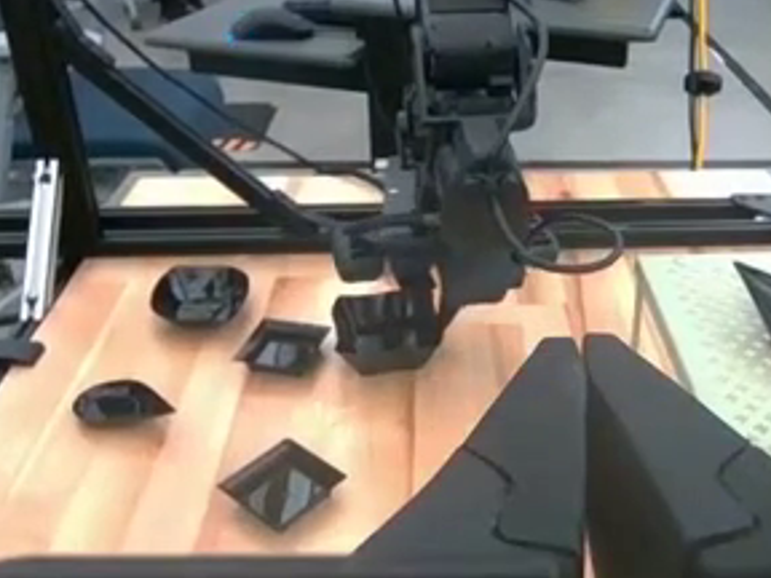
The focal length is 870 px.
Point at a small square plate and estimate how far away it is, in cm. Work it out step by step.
Pixel: (282, 485)
Endpoints: (253, 516), (308, 450)
Span in pixels = sqrt((308 - 253)^2 + (516 - 450)^2) = 86 px
Actual span ≈ 5.7 cm
Distance = focal length * actual span / span in pixels = 870 * 5.7 / 86 = 57.7 cm
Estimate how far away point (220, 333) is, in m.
0.731
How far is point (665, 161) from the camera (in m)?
2.840
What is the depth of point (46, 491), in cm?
57.4
